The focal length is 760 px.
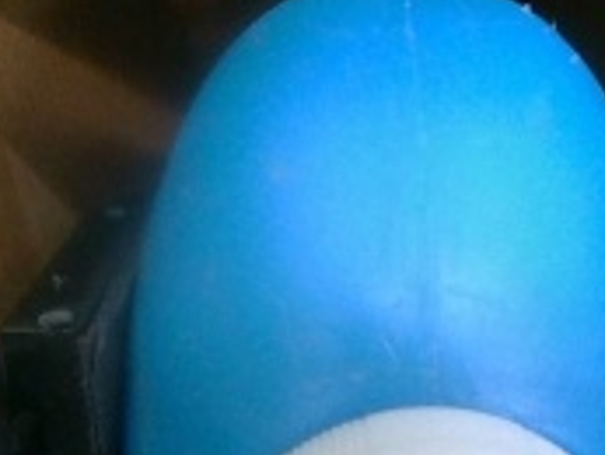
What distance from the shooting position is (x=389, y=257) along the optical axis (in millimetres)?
70

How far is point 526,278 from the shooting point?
7.1cm

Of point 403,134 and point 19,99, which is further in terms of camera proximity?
point 19,99

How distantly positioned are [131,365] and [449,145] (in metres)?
0.039

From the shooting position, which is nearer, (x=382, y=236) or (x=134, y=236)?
(x=382, y=236)

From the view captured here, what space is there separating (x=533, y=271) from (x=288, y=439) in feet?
0.090

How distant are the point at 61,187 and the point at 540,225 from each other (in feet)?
0.215

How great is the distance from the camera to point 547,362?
0.070 m

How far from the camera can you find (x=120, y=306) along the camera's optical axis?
0.079 m

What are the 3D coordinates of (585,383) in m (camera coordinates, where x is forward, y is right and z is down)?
(0.071, 0.026, 0.014)

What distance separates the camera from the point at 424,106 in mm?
75

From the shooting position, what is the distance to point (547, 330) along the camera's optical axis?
0.070 metres

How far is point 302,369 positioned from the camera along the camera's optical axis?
6.9 centimetres

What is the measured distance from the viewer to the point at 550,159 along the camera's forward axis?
0.075 meters

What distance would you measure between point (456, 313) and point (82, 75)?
8.7 cm

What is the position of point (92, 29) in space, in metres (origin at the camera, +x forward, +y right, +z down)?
(0.139, -0.039, -0.037)

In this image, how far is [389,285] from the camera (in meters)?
0.069

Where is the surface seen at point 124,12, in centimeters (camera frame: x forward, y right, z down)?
(16.3, -3.9, -4.7)

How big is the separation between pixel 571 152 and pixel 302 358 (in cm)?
3.4

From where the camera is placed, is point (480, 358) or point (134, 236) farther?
point (134, 236)
